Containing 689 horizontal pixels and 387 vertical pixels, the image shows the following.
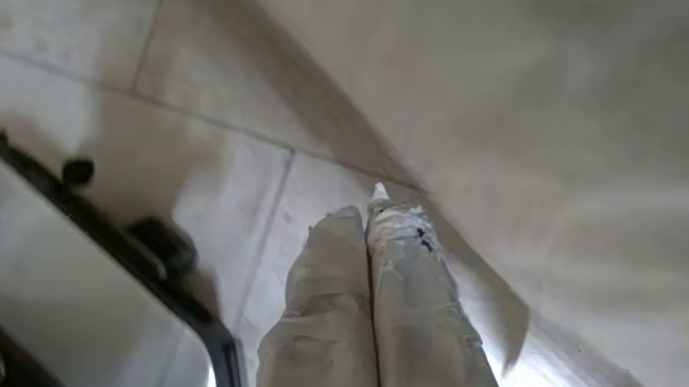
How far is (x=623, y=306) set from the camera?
309 millimetres

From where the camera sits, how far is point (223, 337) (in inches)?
18.29

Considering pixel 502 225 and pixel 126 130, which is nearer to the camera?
pixel 502 225

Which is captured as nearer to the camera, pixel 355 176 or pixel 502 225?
pixel 502 225

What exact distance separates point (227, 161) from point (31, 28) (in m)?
0.26

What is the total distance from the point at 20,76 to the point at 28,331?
371 mm

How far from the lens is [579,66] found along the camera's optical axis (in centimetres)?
23.3

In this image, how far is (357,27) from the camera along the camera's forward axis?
0.958 ft

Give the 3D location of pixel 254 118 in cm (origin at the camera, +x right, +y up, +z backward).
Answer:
(-9.2, 7.5, -70.3)

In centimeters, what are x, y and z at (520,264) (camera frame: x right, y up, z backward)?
(9.0, -3.7, -35.7)

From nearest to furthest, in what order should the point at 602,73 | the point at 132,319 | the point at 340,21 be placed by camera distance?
the point at 602,73 < the point at 340,21 < the point at 132,319

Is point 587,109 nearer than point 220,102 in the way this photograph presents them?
Yes

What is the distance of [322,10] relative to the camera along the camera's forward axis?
30.3 centimetres

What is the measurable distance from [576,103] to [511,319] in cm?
46.1

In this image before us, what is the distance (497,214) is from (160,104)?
1.549 ft

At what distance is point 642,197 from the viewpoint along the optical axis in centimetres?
24.9

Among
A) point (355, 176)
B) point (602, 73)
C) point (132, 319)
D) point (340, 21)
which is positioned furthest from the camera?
point (355, 176)

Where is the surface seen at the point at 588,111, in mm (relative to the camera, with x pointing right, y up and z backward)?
(82, 27, -239)

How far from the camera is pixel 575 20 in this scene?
0.746 feet

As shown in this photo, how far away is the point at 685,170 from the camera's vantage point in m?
0.23

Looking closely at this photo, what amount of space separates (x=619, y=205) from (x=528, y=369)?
1.460ft

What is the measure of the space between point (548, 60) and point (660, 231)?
76 mm

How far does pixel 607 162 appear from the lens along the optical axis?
247mm
